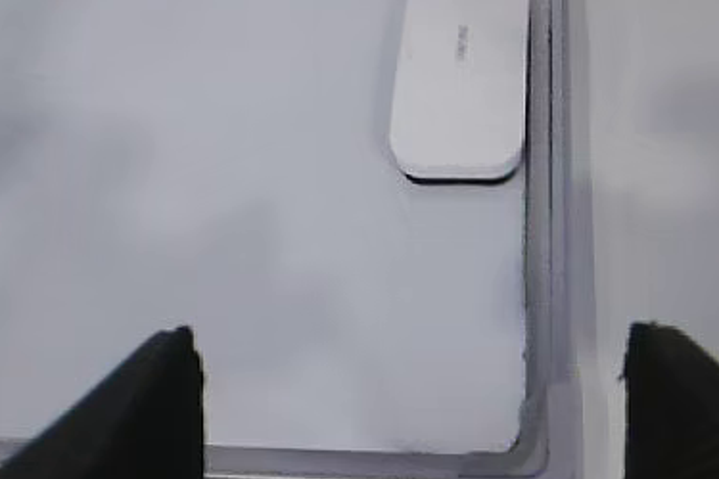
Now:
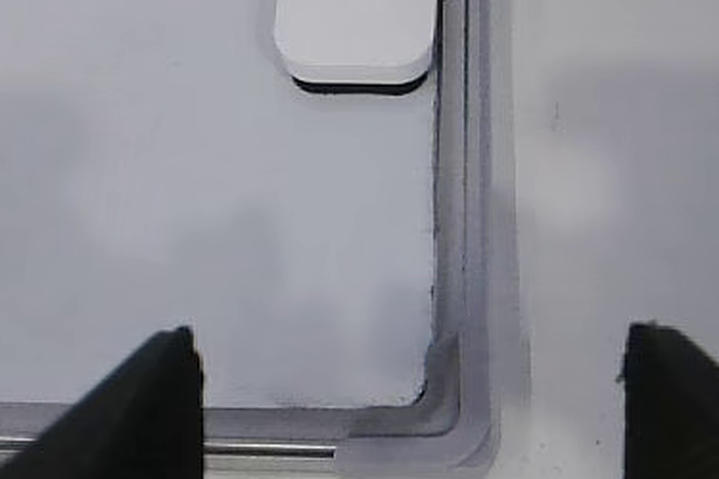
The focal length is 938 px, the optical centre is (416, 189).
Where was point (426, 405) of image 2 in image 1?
[521, 452]
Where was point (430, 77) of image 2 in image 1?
[519, 171]
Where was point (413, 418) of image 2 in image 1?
[509, 463]
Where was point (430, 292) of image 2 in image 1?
[522, 356]
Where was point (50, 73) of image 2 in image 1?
[207, 171]
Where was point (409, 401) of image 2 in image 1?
[506, 448]
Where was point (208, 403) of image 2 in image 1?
[342, 447]
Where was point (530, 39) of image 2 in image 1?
[605, 135]
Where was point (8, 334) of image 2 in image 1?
hidden
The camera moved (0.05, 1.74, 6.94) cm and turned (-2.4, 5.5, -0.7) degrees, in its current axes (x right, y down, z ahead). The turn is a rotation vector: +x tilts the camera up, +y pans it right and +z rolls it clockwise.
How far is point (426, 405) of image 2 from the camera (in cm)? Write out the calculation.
Match in image 1: (521, 452)
Lens distortion: small
With the camera's turn undone = (521, 452) rotated by (2.4, -5.5, 0.7) degrees = (427, 409)
Parallax in y = 409 − 405 = 4 px, too small to triangulate
Depth ≈ 28.9 cm
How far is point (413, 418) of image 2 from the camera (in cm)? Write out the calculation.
Match in image 1: (509, 463)
Lens distortion: small
With the camera's turn undone = (509, 463) rotated by (2.4, -5.5, 0.7) degrees = (415, 420)
Parallax in x = 415 − 413 = 2 px, too small to triangulate
Depth ≈ 28.7 cm
